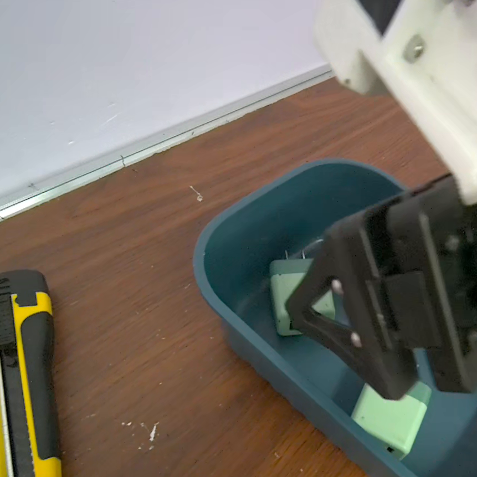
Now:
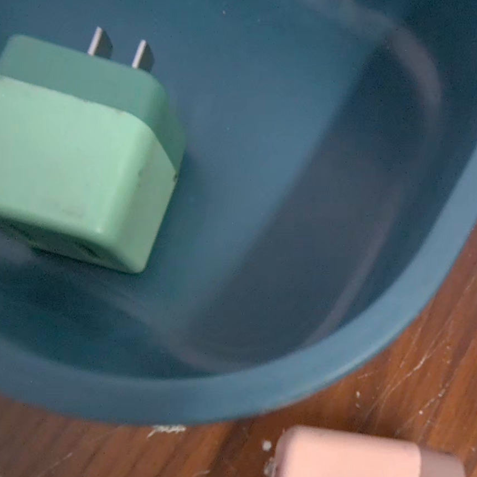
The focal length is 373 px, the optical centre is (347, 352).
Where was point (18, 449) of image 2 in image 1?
out of view
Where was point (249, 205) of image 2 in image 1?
[442, 436]
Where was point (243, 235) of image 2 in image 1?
[439, 450]
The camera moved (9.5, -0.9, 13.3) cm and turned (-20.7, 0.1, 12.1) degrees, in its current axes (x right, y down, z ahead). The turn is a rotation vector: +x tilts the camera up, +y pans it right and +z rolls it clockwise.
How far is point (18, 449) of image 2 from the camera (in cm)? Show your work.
Match in image 1: out of view, so can't triangulate
Depth by eye ≈ 10.3 cm
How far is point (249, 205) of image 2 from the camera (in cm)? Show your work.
Match in image 1: (442, 436)
Lens distortion: small, but non-square pixels can throw off triangulation
Depth by eye ≈ 12.1 cm
